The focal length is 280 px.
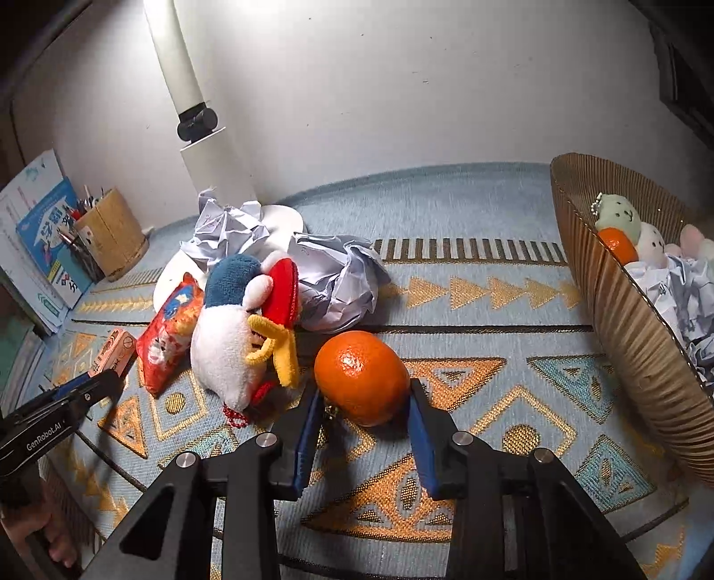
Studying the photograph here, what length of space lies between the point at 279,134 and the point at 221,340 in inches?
8.62

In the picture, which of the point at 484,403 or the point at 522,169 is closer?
the point at 484,403

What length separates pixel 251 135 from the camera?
22.0 cm

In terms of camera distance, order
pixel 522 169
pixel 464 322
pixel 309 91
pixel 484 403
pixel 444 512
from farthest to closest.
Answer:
1. pixel 522 169
2. pixel 309 91
3. pixel 464 322
4. pixel 484 403
5. pixel 444 512

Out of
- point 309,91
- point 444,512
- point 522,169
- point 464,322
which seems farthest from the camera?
point 522,169

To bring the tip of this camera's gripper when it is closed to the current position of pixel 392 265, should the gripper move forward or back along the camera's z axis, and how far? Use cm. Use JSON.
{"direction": "forward", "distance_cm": 5.5}

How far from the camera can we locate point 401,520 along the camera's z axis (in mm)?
85

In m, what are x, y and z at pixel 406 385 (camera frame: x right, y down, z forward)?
(0.018, 0.030, 0.109)

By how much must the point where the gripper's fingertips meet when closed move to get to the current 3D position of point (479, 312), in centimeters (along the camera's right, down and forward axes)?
(6.5, -3.6, 1.8)

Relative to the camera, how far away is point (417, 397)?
0.103 meters

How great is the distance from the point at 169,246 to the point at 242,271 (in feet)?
0.863

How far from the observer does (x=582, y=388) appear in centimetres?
10.2

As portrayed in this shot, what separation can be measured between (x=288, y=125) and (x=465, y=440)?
282 millimetres

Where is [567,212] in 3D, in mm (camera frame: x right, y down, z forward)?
(87, -42, 87)

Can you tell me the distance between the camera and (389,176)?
0.254 metres

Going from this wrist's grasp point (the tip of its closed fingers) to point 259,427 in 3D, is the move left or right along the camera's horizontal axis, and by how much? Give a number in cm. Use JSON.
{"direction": "left", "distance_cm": 5.3}

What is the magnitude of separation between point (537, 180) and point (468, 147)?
0.082 m

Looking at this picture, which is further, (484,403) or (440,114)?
(440,114)

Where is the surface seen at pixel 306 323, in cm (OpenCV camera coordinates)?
(-2.9, 0.6, 14.1)

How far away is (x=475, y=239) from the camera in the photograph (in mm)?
189

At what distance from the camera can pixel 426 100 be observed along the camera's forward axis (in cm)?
19.3

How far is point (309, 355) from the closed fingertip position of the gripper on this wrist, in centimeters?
3.7

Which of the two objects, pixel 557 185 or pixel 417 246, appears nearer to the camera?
pixel 557 185

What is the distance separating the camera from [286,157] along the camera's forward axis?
0.794 ft

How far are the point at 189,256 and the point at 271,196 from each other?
13.9 centimetres

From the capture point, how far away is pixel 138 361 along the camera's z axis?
16.7 cm
